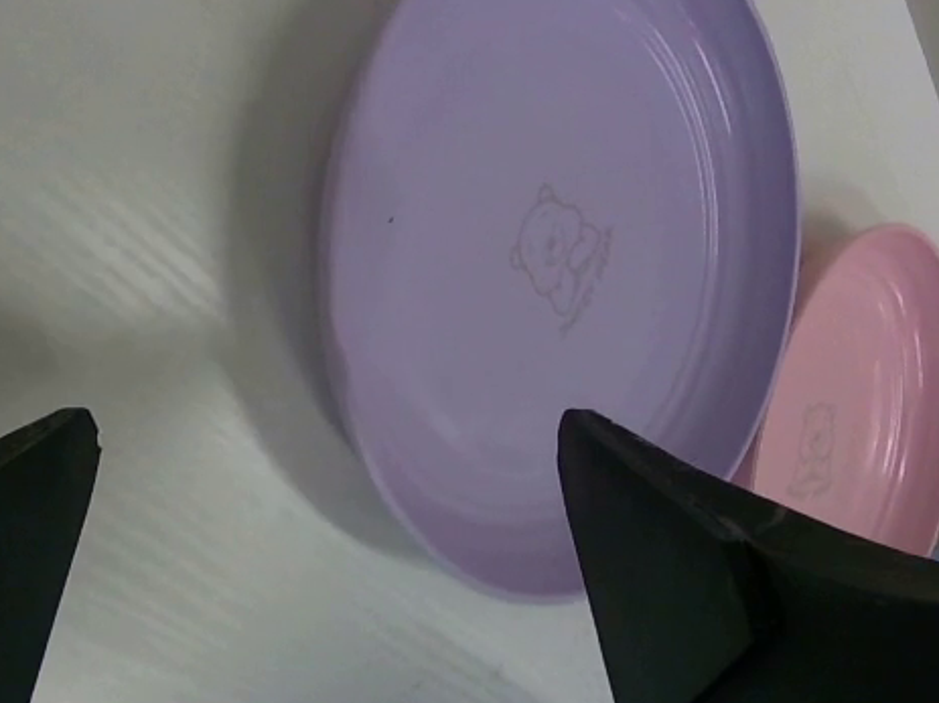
Could you tell me how far to the left or right the pink plate seen at (x=856, y=444) is from the fingers? Tell me briefly. Answer: Should be 24.0 cm right.
How far are the fingers' ends from the lilac plate seen at (x=562, y=225)? Tell me briefly. Answer: Around 12.2 cm, I'd say.
In gripper-forward terms, how far away is the pink plate seen at (x=856, y=444) from the tips? Tell me briefly. Answer: 11.5 cm ahead.
